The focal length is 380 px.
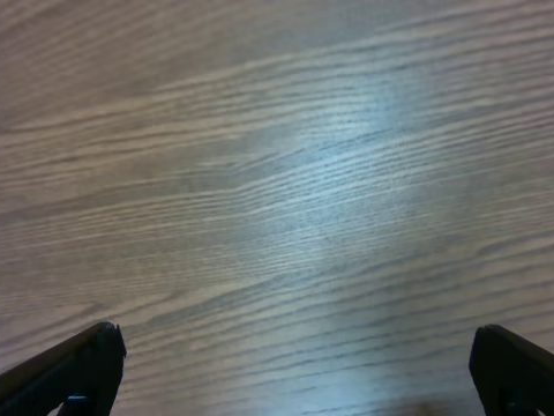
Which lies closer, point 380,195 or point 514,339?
point 514,339

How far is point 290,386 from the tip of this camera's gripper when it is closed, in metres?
0.209

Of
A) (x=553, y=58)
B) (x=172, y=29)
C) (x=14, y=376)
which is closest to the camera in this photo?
(x=14, y=376)

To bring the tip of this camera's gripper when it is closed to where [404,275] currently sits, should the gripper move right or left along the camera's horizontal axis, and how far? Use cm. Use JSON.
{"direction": "right", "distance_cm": 8.5}

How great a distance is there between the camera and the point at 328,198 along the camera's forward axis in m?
0.272

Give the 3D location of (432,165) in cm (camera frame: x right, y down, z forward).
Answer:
(10.9, -2.9, 25.5)

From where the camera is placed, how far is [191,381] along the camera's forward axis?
0.297 m

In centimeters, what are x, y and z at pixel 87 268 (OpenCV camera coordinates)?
(-15.8, 5.0, 31.9)

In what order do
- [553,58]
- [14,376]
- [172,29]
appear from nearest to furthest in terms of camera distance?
[14,376]
[553,58]
[172,29]

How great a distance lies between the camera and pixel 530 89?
0.240 meters

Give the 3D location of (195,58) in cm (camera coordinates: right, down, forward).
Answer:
(-6.3, -11.7, 29.6)

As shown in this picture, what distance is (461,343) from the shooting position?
25.1cm

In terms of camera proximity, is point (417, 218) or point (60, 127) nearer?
point (417, 218)

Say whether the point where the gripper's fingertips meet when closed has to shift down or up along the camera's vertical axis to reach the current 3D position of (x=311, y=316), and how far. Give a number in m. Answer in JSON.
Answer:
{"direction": "down", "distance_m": 0.045}

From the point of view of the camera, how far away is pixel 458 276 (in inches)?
9.89

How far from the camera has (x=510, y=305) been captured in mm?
244

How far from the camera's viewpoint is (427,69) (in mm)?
256

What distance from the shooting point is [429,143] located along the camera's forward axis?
25.6 centimetres

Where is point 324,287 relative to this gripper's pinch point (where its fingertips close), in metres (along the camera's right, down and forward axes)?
(0.030, 0.023, 0.178)

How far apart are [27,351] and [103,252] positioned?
0.115m

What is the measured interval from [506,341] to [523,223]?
0.659ft

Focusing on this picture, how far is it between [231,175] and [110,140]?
109mm

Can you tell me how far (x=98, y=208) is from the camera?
1.038 ft

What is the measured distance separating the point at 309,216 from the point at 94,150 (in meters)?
0.189

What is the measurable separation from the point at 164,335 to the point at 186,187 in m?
0.119

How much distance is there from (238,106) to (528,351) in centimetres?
25.4

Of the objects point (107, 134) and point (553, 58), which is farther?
point (107, 134)
